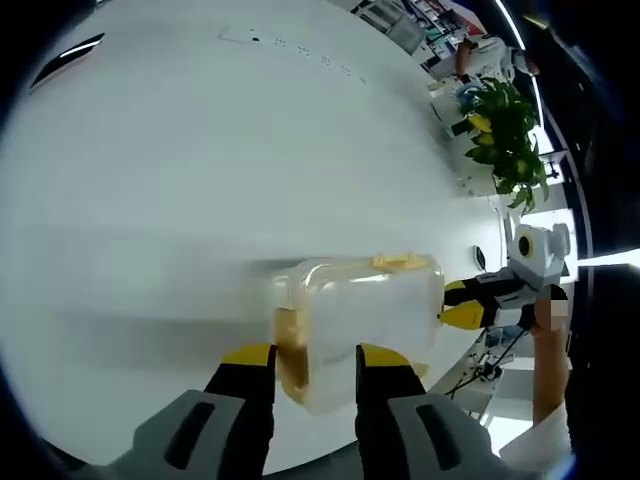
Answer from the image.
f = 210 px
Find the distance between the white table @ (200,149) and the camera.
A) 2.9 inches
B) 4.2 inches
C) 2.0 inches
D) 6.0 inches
D
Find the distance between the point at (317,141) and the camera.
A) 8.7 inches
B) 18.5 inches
A
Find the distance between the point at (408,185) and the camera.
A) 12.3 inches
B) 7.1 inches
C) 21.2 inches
A
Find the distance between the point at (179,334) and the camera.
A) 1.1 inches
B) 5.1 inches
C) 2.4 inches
B
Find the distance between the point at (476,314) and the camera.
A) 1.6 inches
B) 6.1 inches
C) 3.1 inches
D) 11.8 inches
B
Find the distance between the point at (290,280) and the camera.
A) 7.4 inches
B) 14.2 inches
A
